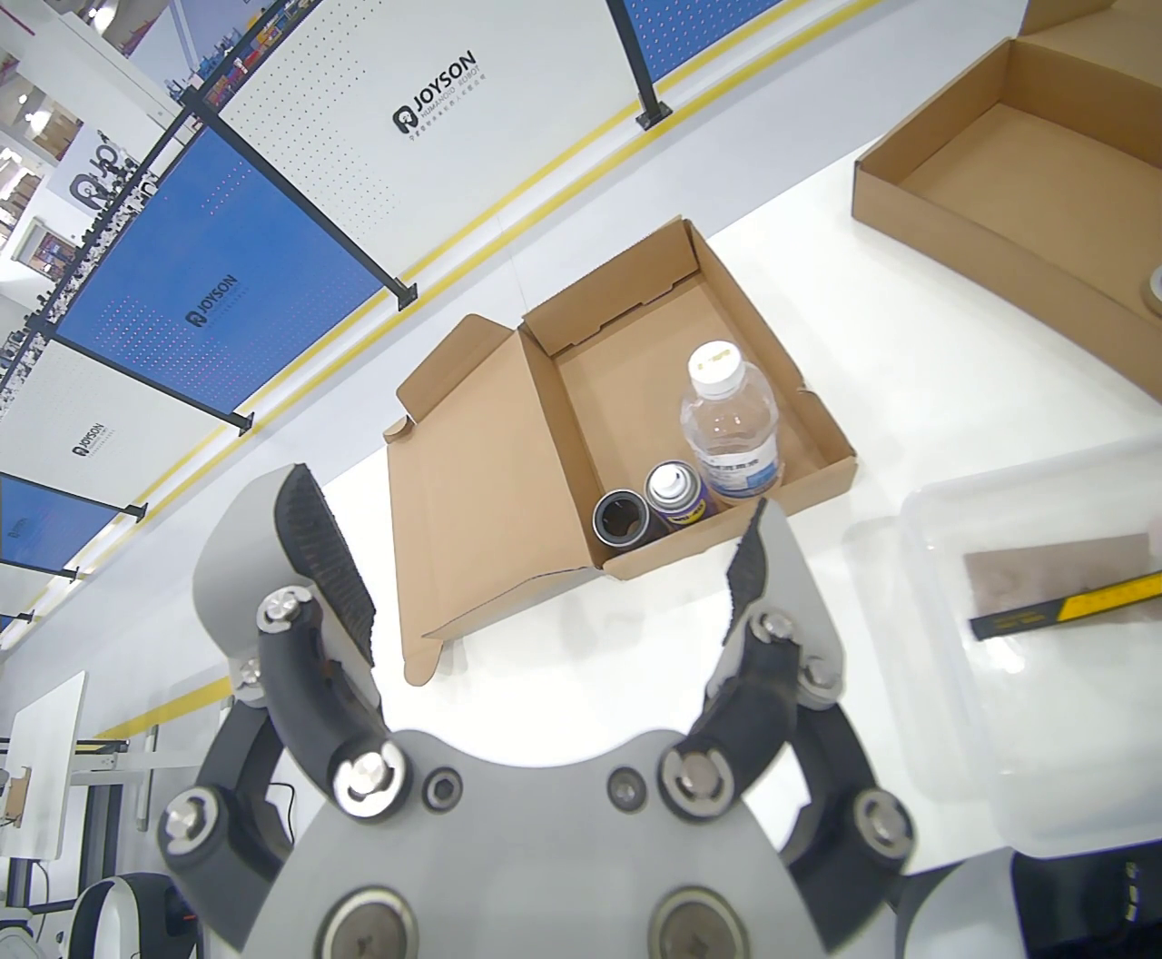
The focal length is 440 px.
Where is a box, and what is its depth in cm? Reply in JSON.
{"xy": [550, 414], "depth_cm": 46.6}
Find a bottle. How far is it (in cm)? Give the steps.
Pixel: (728, 404)
Endpoints: (681, 421), (777, 418)
Size in the image = √((777 − 681)² + (421 − 418)²) = 96 px
Actual size ≈ 6.0 cm
Distance from the camera = focal length × actual size / size in the image = 440 × 6.0 / 96 = 27.5 cm
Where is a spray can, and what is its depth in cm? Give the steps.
Pixel: (675, 490)
Endpoints: (652, 507), (702, 480)
Size in the image = √((702 − 652)² + (507 − 480)²) = 57 px
Actual size ≈ 4.2 cm
Distance from the camera = focal length × actual size / size in the image = 440 × 4.2 / 57 = 32.4 cm
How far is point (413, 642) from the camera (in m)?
0.487
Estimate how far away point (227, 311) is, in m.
2.248
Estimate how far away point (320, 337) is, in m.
2.544
